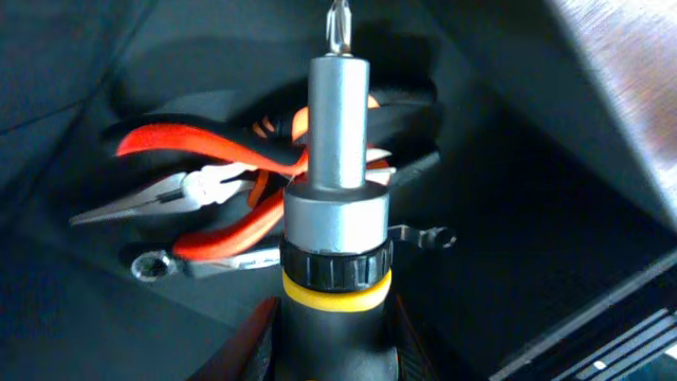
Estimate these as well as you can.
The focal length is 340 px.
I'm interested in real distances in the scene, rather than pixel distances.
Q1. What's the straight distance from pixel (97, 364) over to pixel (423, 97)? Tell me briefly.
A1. Roughly 182 mm in a straight line.

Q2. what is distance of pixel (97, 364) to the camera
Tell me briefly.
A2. Estimated at 146 mm.

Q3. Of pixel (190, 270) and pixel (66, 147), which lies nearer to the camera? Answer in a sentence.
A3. It looks like pixel (66, 147) is nearer.

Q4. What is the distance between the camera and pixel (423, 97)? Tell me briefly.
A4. Around 150 mm.

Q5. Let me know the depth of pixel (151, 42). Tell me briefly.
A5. Close to 131 mm.

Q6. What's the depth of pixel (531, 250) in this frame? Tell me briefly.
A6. 151 mm.

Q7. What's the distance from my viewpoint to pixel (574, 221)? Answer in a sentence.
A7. I'd estimate 144 mm.

